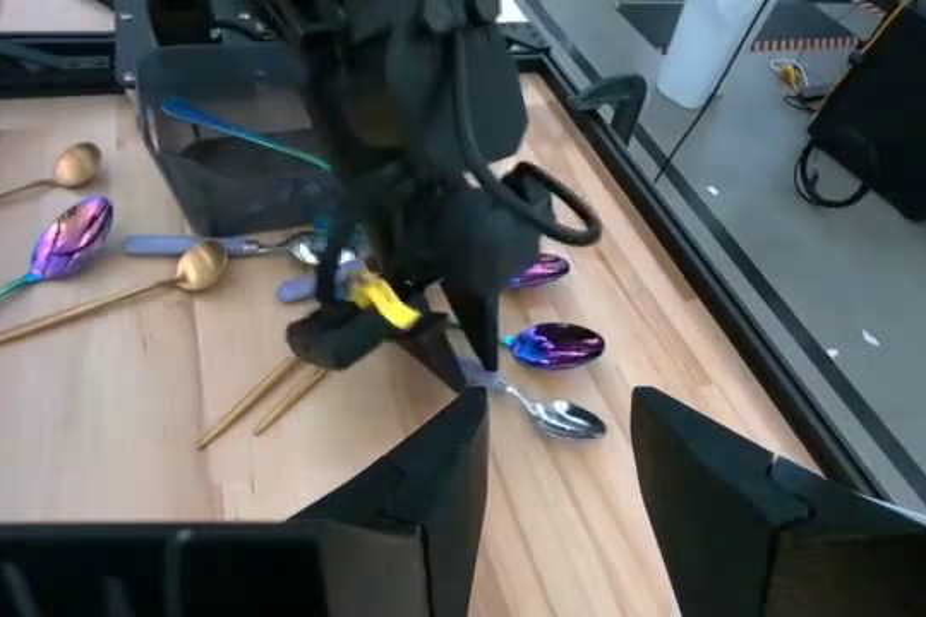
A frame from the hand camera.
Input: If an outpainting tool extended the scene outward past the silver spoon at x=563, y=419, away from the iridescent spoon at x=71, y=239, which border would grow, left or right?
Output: right
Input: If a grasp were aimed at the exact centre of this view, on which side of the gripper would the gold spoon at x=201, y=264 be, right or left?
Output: left
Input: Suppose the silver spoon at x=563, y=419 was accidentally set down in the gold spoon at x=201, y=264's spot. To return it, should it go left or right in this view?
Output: right
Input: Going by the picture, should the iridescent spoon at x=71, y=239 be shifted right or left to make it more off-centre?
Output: left
